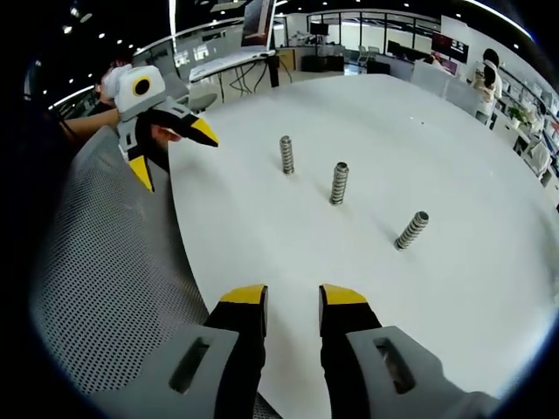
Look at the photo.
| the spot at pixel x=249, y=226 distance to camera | 21.9 cm |
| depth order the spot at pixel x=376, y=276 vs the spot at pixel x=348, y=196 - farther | The spot at pixel x=348, y=196 |
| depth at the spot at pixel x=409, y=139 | 32.0 cm |
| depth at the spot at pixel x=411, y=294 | 14.3 cm |
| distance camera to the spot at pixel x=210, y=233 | 21.7 cm |
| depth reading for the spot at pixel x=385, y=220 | 20.4 cm |
